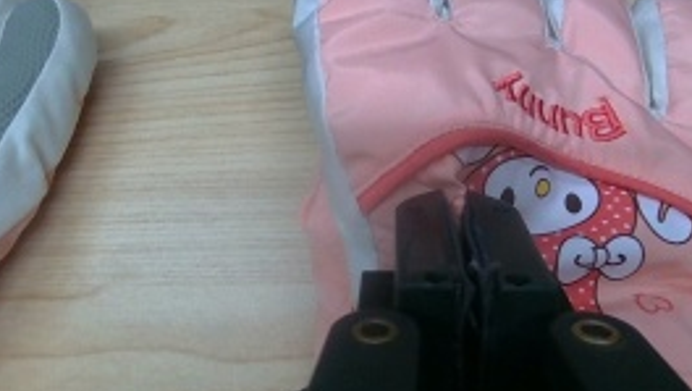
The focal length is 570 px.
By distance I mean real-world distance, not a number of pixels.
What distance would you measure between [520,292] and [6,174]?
0.438ft

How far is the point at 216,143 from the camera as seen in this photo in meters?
0.17

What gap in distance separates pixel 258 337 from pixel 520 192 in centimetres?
7.2

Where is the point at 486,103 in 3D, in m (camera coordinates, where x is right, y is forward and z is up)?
(0.026, 0.104, 0.017)

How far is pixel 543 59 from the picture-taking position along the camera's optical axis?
0.12 m

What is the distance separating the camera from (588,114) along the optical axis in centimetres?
10.9

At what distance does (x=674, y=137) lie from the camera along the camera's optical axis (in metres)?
0.11

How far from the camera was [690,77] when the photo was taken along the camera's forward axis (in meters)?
0.12

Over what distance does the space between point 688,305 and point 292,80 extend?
4.93 inches

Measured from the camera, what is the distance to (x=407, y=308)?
0.08 meters

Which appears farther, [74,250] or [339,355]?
[74,250]

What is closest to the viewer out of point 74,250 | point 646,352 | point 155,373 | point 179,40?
point 646,352

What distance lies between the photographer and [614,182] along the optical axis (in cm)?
10.3

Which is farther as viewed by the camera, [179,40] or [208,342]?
[179,40]

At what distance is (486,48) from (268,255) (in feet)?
0.25

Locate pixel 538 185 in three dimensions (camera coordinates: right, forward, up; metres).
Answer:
(0.037, 0.106, 0.002)

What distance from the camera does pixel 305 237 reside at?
0.488 ft

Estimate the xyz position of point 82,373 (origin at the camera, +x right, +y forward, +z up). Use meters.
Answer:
(-0.064, 0.142, -0.043)

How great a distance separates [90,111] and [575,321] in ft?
0.53

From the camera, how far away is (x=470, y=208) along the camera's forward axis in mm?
98

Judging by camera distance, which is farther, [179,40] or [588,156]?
[179,40]

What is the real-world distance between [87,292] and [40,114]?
4.9 centimetres

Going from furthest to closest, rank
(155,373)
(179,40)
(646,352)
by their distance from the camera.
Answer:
1. (179,40)
2. (155,373)
3. (646,352)
